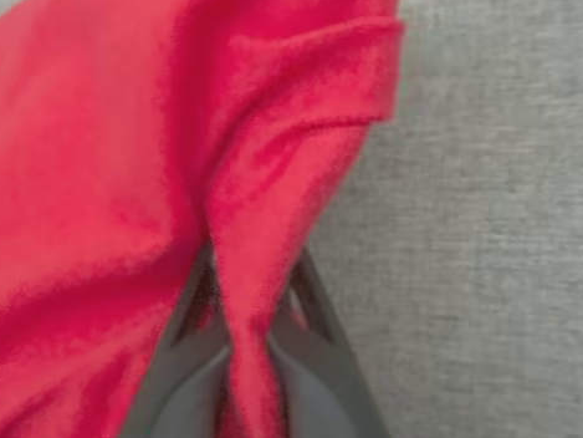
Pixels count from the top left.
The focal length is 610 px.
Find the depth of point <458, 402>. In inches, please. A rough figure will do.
Estimated at 5 inches.

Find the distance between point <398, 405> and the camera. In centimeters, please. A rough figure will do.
The camera is 13 centimeters from point <398, 405>.

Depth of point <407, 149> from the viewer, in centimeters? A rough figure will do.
Looks like 14 centimeters.

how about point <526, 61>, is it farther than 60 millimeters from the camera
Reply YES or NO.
YES

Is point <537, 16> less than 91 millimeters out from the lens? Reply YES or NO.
NO

